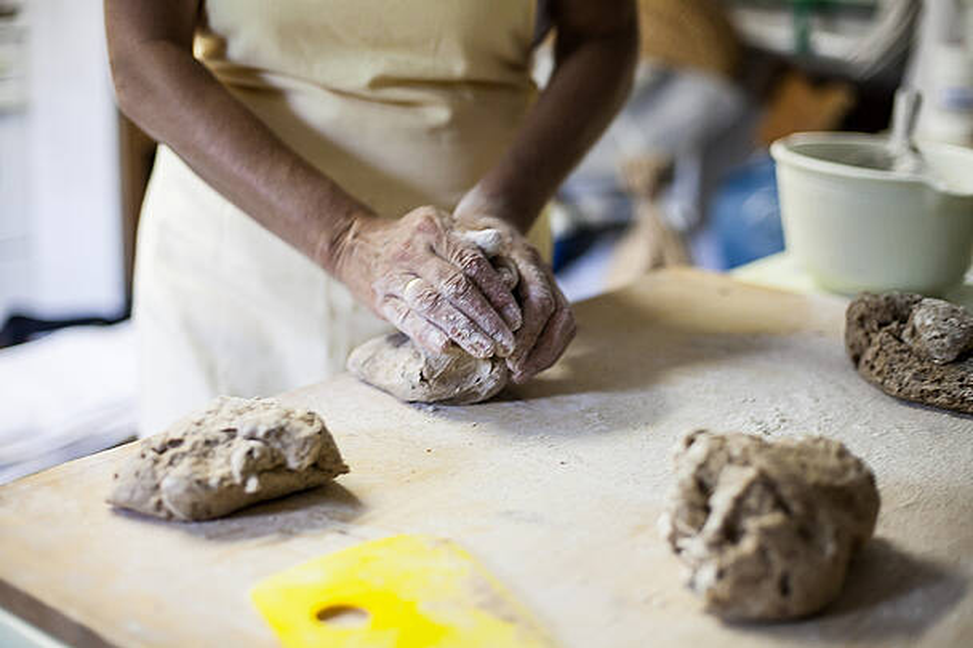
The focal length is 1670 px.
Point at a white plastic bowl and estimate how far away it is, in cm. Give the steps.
Pixel: (874, 215)
Endpoints: (778, 184), (972, 245)
Span in the image = √((972 - 778)² + (245 - 184)²) = 203 px
Real span ≈ 22.0 cm
Distance from the camera = focal length × real span / span in the image = 1670 × 22.0 / 203 = 181.0 cm
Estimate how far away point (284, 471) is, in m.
1.326
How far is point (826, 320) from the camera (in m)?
1.775
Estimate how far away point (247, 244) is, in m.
1.732
